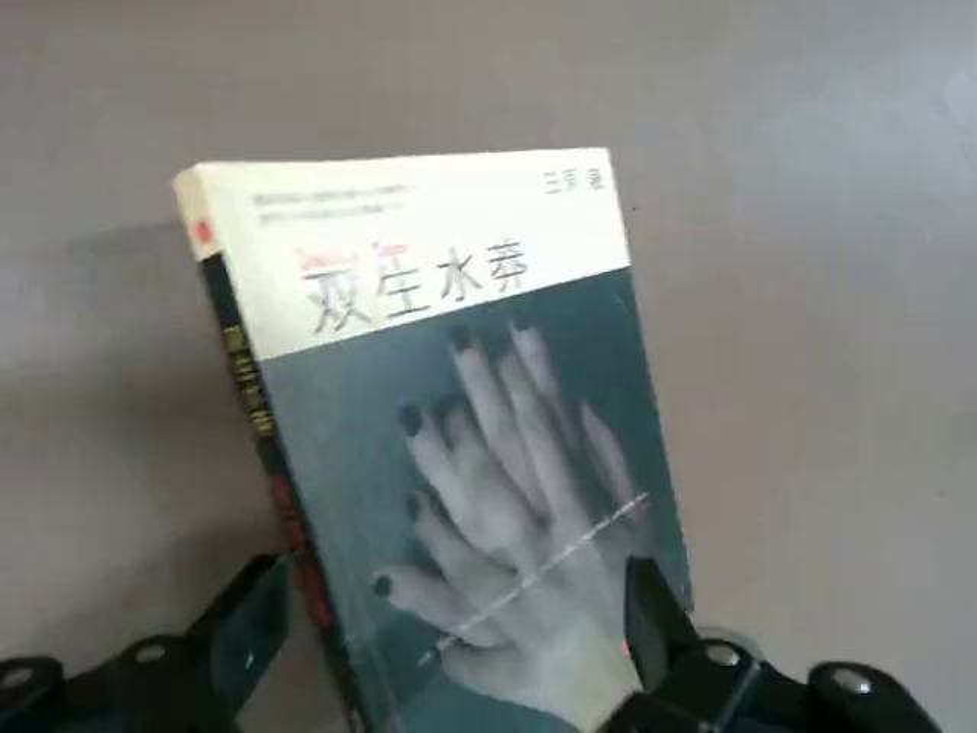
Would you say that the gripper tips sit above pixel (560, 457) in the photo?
No.
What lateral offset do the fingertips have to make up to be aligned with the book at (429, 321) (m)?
Probably 0.011 meters left.
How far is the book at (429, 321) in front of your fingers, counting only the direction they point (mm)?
36 millimeters more.
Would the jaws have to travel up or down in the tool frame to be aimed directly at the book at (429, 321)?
Go up.
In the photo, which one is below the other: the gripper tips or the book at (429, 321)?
The gripper tips appear below the book at (429, 321) in the photo.
